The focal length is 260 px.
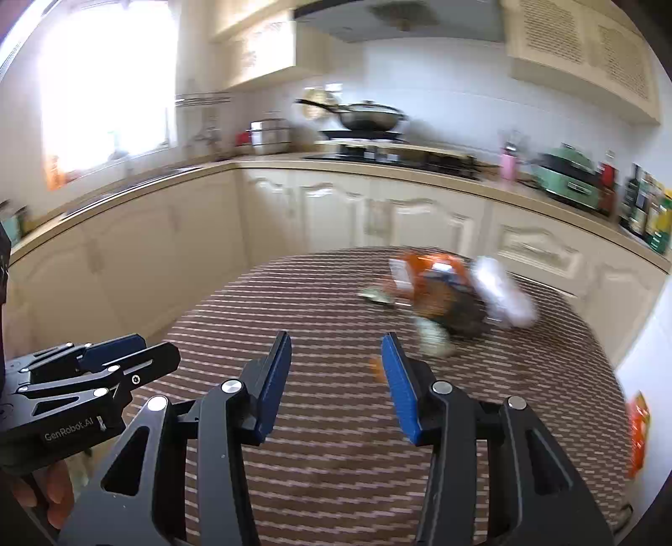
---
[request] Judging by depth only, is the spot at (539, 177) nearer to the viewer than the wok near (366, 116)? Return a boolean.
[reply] True
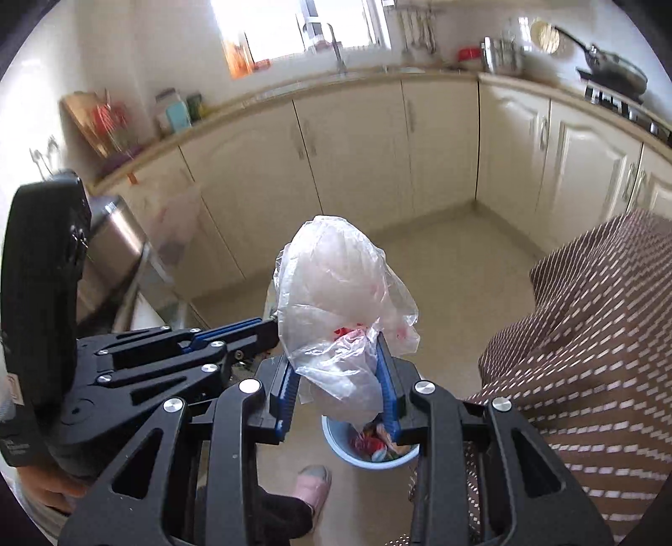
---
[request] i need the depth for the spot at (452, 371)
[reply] 733 millimetres.
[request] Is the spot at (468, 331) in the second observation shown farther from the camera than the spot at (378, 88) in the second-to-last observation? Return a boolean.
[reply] False
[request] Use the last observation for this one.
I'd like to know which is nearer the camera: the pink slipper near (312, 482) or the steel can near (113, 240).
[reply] The steel can.
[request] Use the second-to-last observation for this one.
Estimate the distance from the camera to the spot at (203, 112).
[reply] 1375 millimetres.
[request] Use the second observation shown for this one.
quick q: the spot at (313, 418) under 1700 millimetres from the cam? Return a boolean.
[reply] True
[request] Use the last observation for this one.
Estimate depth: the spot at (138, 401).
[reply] 68 millimetres.
